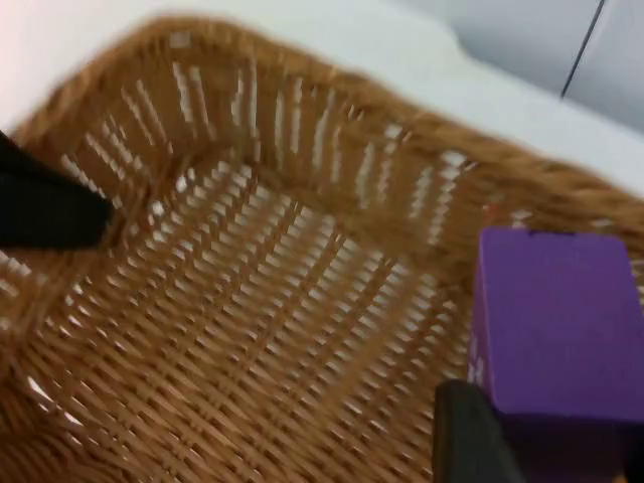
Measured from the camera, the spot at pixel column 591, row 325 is 123 mm away.
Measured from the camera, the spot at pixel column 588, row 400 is 114 mm away.
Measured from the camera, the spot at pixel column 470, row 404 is 104 mm away.
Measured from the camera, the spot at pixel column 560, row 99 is 628 mm away.
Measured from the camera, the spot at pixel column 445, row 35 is 644 mm away.
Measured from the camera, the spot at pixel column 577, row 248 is 136 mm away.
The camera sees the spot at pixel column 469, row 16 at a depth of 622 mm.
